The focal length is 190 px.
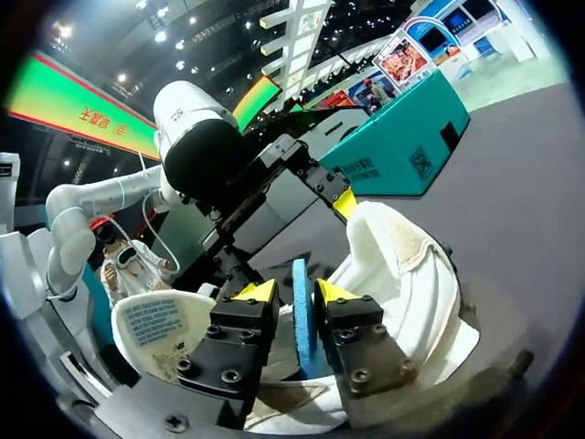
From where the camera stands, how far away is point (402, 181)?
290 millimetres

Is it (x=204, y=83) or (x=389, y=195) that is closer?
(x=389, y=195)

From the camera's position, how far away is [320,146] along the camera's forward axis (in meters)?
2.575

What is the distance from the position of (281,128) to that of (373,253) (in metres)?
2.795

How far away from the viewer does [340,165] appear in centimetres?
46.2

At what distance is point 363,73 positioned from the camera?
20.124 ft

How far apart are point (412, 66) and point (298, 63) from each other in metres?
4.490

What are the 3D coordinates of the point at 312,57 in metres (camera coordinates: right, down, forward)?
(0.645, -6.454, 6.272)

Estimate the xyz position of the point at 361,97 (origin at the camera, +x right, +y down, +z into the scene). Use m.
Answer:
(2.478, -4.339, 6.234)

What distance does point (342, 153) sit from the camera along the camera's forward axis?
406 mm

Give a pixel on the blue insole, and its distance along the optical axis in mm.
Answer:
[303,333], 78 mm

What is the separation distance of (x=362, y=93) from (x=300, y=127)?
5.488 m

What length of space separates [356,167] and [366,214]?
0.337m

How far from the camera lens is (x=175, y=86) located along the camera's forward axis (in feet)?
0.733

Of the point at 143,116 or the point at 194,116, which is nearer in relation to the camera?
the point at 194,116

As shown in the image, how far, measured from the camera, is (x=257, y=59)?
5.437m

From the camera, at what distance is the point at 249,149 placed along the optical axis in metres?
0.158

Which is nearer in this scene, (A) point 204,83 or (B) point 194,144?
(B) point 194,144
